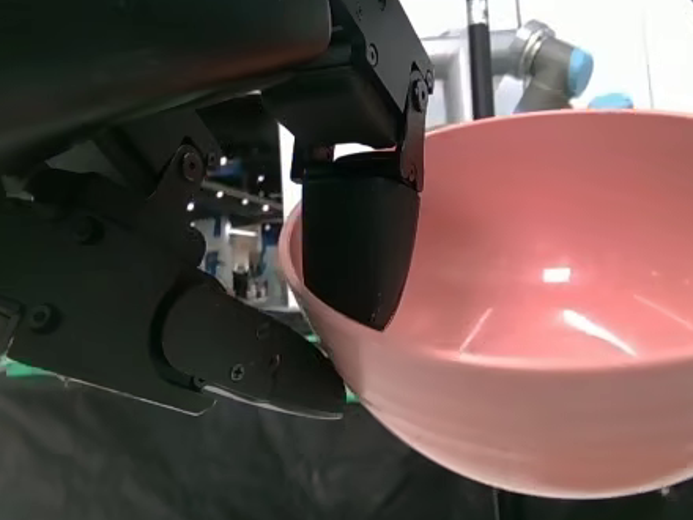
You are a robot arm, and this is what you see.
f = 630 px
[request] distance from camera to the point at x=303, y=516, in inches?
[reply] about 27.6 inches
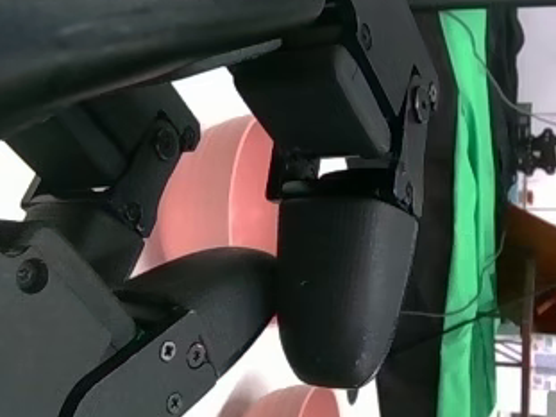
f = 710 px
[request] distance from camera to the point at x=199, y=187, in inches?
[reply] about 15.1 inches
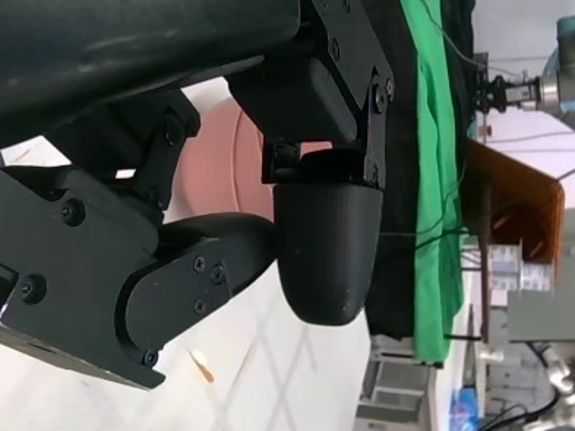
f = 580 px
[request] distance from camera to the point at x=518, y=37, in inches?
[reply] about 76.9 inches
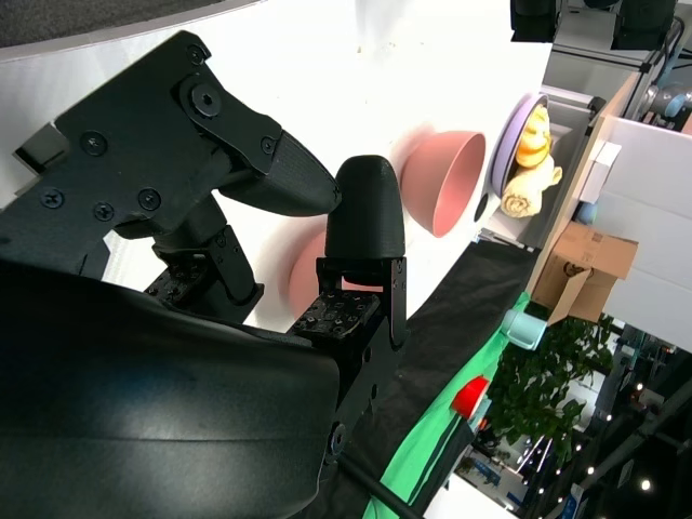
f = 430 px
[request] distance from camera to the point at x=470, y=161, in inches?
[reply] about 18.5 inches
